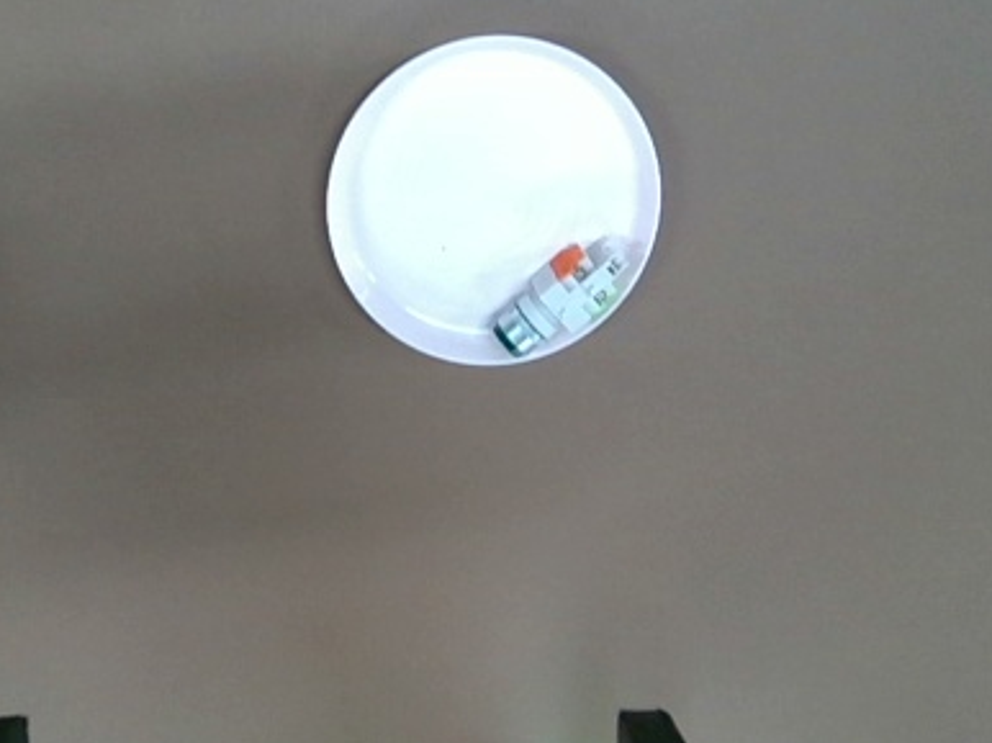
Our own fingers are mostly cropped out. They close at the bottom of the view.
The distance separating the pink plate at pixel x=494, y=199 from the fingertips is 43.6 cm.
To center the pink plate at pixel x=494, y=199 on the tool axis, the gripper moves 7.3 cm to the right and 10.9 cm up.
